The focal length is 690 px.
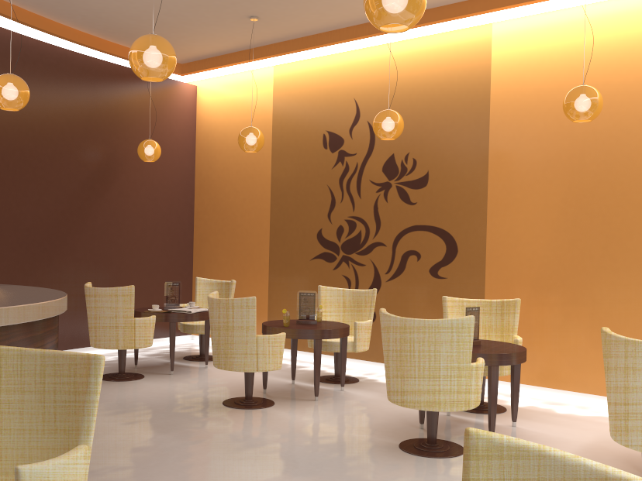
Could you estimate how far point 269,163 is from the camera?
9.28 metres

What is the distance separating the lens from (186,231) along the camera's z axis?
10065 mm

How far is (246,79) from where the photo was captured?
9571 millimetres

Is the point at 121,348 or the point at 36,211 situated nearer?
the point at 121,348

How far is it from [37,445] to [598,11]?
625 cm

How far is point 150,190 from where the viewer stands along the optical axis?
953 cm

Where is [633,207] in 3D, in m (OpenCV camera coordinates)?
(2.91, -0.31, 6.47)

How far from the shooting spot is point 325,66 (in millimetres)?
8735

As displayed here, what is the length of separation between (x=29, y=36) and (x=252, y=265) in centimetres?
396

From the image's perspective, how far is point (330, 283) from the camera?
28.2 feet

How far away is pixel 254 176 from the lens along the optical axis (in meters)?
9.44

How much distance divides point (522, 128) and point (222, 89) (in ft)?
14.9

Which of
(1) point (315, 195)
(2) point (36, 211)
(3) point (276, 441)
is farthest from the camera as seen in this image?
(1) point (315, 195)

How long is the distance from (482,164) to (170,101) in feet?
15.4

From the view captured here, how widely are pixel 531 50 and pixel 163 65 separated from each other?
4.29 m

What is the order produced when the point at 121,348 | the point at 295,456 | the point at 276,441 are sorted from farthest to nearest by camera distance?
the point at 121,348 > the point at 276,441 > the point at 295,456

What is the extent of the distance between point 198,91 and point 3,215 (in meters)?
3.64

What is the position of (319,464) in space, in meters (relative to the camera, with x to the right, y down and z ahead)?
(-0.01, 1.50, 4.58)

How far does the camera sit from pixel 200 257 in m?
10.1

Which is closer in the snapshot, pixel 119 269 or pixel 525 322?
pixel 525 322

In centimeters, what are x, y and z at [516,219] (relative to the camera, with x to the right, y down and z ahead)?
(201, -22, 716)

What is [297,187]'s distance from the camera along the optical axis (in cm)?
897

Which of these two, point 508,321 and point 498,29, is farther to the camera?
point 498,29
